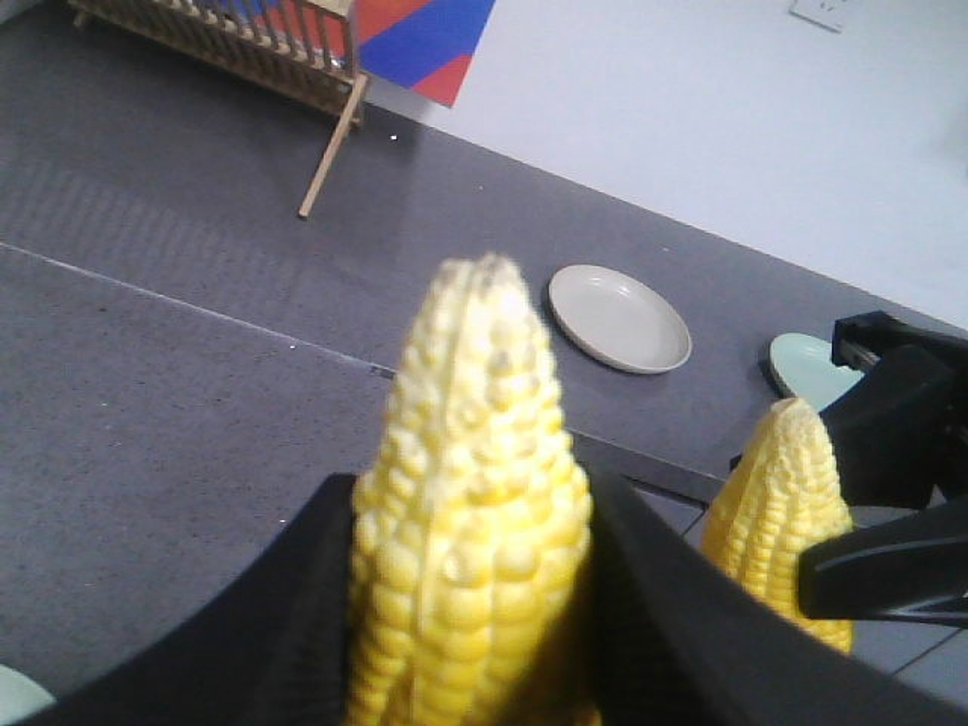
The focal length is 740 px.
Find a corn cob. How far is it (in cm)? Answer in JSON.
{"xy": [466, 380], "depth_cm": 9.2}
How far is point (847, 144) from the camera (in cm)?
117.4
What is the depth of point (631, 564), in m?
0.086
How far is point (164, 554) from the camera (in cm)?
55.2
